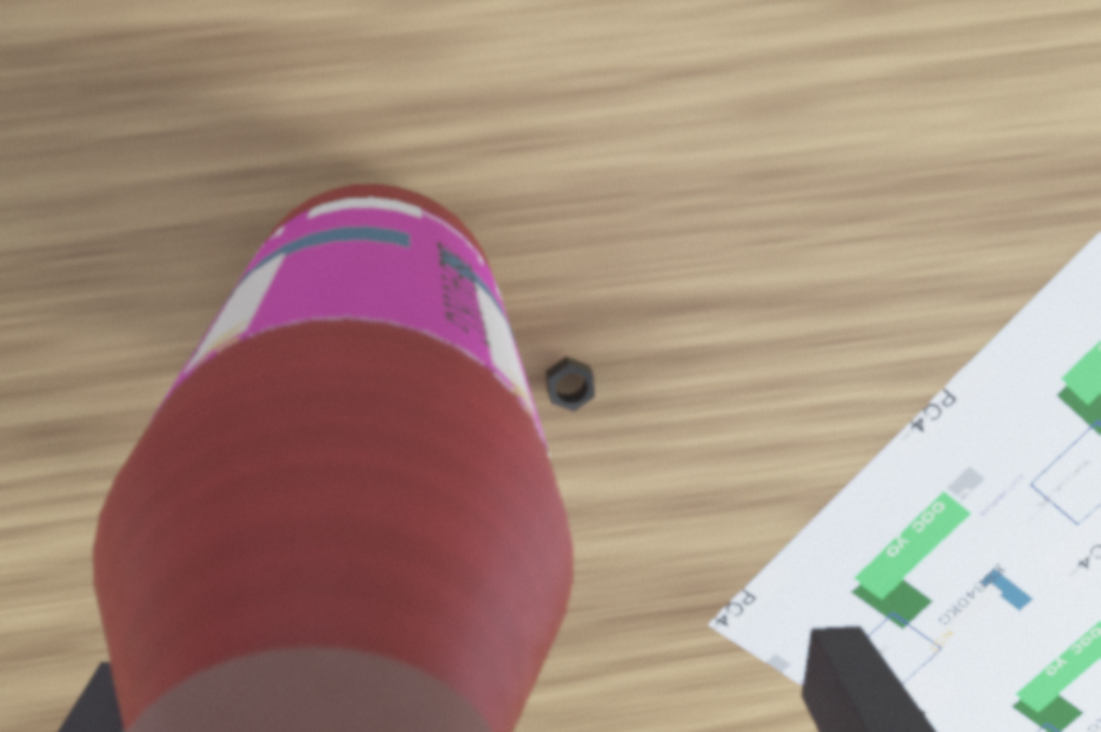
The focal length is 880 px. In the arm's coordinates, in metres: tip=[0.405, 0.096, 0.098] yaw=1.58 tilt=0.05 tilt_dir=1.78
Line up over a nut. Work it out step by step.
Nut: pixel (577, 396)
Spot straight below the gripper: (465, 480)
Gap right in the image ≈ 0.024 m
Gap up in the image ≈ 0.021 m
Image right, in the arm's axes = (cos(yaw), sin(yaw)) = (cos(1.58), sin(1.58)) = (-0.009, 1.000)
Image up, in the arm's axes = (-sin(yaw), cos(yaw)) = (-1.000, -0.009)
Move = gap right * image right + gap up * image up = 0.024 * (-0.009, 1.000) + 0.021 * (-1.000, -0.009) = (-0.021, 0.024) m
Goal = tip + move = (0.405, 0.096) + (-0.021, 0.024) = (0.384, 0.120) m
Length of the move = sqrt((-0.021)^2 + 0.024^2) = 0.032 m
Lined up before moving (within 0.02 m)? 0.032 >= 0.02, so no
